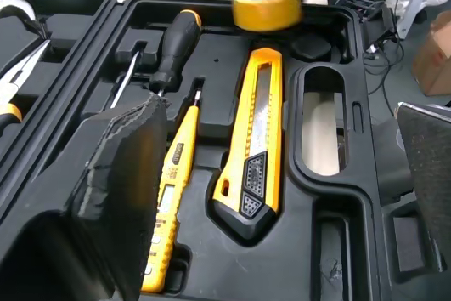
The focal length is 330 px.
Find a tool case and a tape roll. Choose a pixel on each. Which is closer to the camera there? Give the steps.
Tool case: at (335, 253), depth ≈ 17.6 cm
Tape roll: at (260, 11), depth ≈ 23.4 cm
Comparison: 17.6 < 23.4
Answer: tool case
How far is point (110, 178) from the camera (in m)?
0.061
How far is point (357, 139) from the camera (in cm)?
19.7
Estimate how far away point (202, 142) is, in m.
0.212
